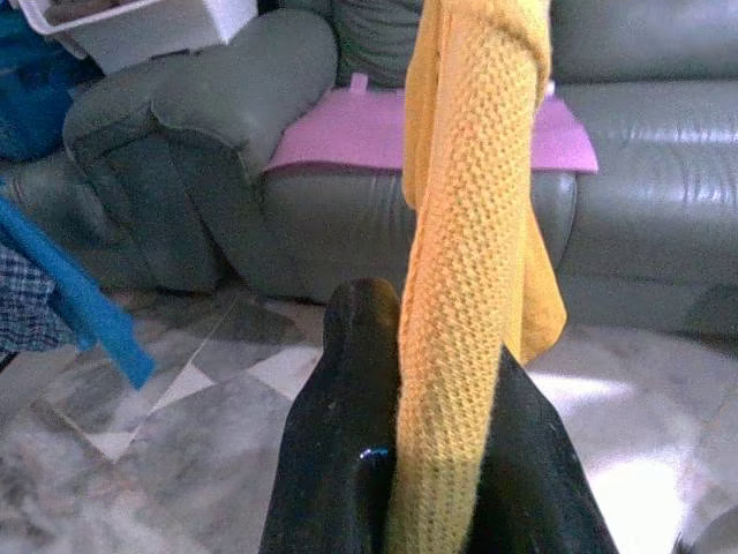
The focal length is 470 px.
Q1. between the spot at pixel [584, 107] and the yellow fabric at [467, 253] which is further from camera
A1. the spot at pixel [584, 107]

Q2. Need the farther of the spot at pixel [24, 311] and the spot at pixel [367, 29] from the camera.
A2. the spot at pixel [367, 29]

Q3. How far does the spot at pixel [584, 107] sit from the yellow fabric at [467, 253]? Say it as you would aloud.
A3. one hundred four centimetres

